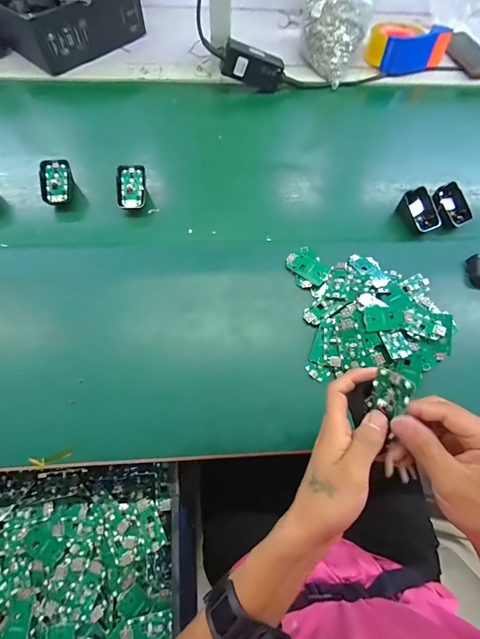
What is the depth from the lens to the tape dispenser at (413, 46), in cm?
68.9
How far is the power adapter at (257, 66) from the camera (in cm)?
61.9
